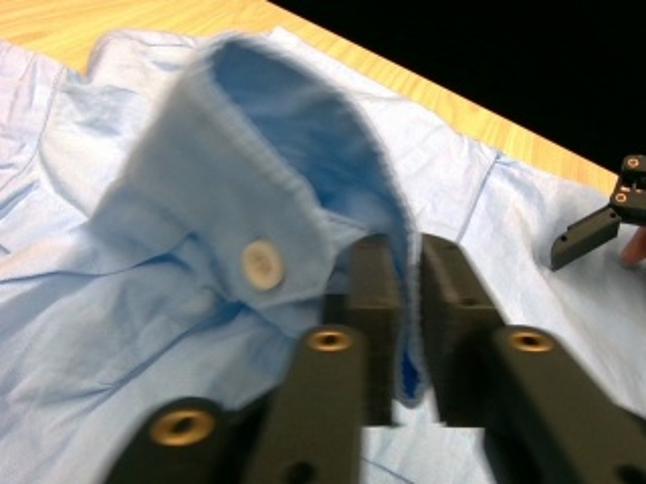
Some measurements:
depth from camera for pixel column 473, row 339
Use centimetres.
7.4

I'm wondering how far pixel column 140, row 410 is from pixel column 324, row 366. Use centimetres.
10.9

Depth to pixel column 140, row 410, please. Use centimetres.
14.7

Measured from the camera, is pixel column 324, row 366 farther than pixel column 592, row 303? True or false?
False.

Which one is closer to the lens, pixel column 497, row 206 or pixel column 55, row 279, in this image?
pixel column 55, row 279

